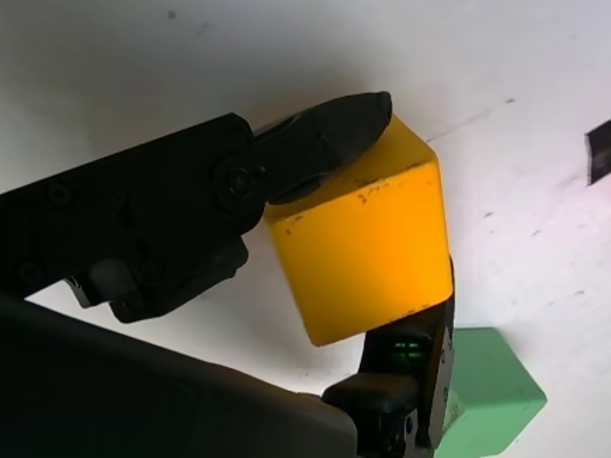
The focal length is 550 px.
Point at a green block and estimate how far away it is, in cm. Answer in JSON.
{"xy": [496, 396], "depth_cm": 23.8}
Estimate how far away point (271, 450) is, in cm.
7.9
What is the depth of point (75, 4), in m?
0.131
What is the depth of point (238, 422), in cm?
7.4
